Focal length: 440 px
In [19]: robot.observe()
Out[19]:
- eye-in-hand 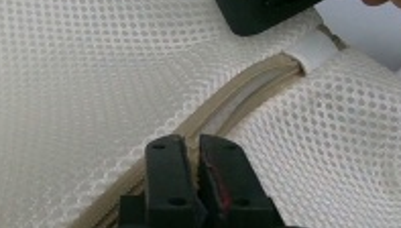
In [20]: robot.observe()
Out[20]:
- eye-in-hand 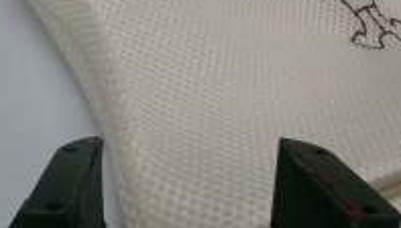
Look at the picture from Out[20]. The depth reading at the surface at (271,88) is 0.23m.
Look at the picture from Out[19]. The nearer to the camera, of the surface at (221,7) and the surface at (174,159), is the surface at (174,159).
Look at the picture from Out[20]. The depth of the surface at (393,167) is 0.21m.
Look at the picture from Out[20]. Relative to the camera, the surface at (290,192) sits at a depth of 0.10m.
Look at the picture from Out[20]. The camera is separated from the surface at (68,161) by 0.09m.
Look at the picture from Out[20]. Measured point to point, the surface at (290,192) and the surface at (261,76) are 0.14m apart.
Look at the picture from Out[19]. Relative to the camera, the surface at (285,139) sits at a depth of 0.17m.
